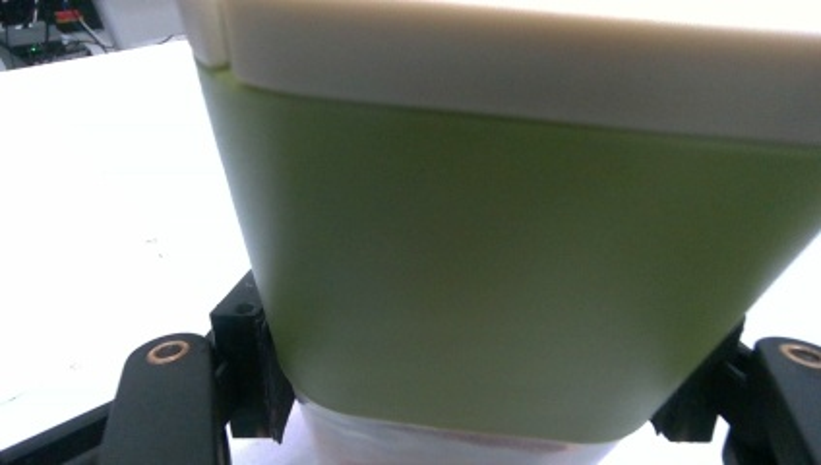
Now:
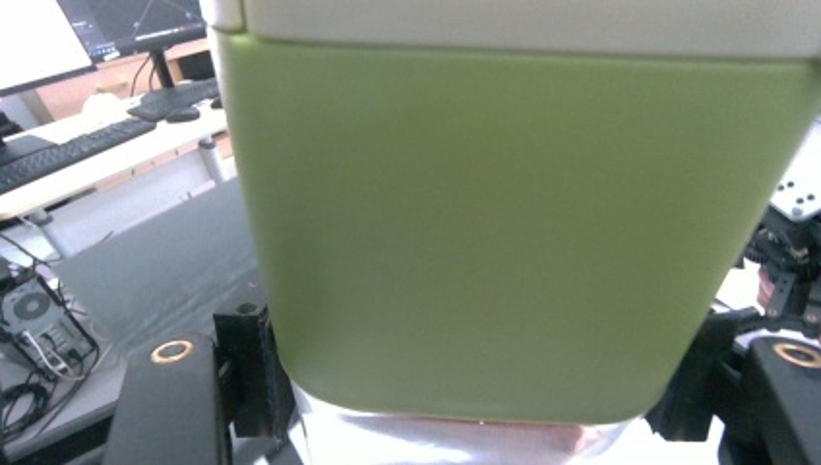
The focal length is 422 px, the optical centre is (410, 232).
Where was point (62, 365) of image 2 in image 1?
hidden
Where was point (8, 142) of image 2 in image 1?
out of view
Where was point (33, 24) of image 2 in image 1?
out of view
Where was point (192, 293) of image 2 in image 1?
out of view
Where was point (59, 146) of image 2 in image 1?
out of view
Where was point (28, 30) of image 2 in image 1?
out of view
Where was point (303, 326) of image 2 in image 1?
moved
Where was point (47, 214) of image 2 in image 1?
out of view
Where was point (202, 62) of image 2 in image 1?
out of view
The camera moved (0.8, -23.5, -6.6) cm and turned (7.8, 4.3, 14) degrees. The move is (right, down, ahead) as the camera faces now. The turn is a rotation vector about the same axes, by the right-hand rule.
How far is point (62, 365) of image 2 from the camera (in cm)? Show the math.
Match in image 1: hidden, so can't triangulate
Estimated depth ≈ 128.8 cm
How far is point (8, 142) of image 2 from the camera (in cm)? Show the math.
Match in image 1: out of view, so can't triangulate
Estimated depth ≈ 118.1 cm
